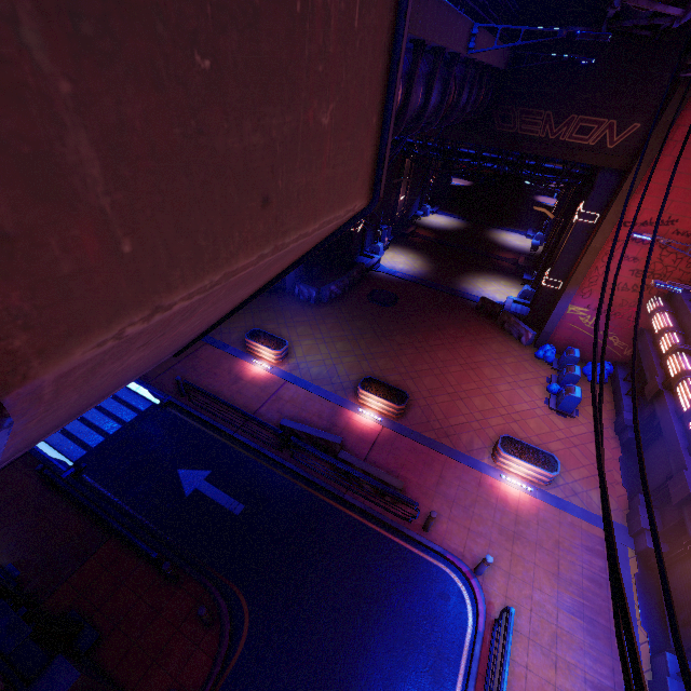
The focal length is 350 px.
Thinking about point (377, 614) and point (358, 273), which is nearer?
point (377, 614)

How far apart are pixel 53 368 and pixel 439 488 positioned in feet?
44.2

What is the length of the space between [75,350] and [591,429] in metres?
19.3

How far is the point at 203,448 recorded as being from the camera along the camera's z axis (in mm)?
13336

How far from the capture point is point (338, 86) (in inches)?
79.0

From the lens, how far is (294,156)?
1.88 m

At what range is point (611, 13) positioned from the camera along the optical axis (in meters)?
11.8

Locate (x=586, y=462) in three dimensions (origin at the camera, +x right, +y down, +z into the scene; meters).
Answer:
(9.96, 4.84, 14.27)

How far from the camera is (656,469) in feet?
43.1

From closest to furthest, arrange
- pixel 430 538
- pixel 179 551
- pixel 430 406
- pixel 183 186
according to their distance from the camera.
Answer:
pixel 183 186 → pixel 179 551 → pixel 430 538 → pixel 430 406

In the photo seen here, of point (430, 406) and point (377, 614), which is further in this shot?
point (430, 406)

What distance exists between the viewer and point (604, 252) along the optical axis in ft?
53.9

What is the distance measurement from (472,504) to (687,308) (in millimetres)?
12168

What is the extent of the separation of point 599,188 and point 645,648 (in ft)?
59.6

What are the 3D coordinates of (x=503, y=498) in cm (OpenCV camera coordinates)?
(581, 561, 1270)

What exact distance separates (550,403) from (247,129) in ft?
61.1

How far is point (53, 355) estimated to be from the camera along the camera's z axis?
3.77ft

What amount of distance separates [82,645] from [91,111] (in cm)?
1237

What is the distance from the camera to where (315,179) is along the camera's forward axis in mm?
2143

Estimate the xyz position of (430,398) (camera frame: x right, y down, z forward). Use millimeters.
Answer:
(3986, 2514, 16250)

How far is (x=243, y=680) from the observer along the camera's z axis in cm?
849

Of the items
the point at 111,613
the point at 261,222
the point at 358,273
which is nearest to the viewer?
the point at 261,222

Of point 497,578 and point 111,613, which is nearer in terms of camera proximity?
point 111,613
